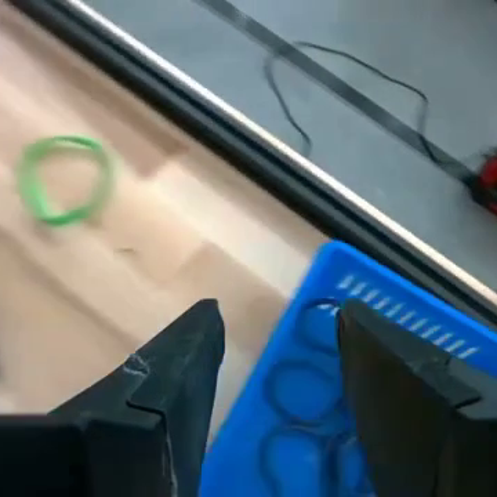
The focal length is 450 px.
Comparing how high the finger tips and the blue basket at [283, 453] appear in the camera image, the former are higher.
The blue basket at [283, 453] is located 14.5 cm from the end effector's fingertips.
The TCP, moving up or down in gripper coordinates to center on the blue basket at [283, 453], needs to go 12.2 cm down.
